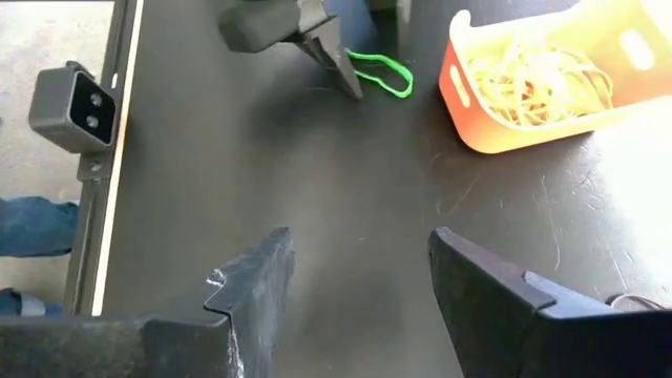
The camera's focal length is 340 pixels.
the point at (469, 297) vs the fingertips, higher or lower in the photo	lower
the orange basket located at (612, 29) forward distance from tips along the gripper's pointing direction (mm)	201
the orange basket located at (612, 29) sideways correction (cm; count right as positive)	+21.1
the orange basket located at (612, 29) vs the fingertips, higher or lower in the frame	higher
